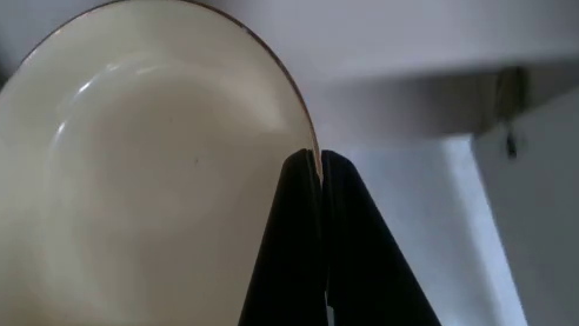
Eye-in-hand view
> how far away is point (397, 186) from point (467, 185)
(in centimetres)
Just about 11.3cm.
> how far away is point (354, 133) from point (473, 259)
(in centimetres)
Just about 29.4cm.
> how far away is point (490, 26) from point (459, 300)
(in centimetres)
Just about 51.6cm.
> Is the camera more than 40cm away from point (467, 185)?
Yes.
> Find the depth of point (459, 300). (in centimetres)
The camera is 62.1cm from point (459, 300).
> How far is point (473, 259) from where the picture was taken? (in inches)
Roughly 24.4in.
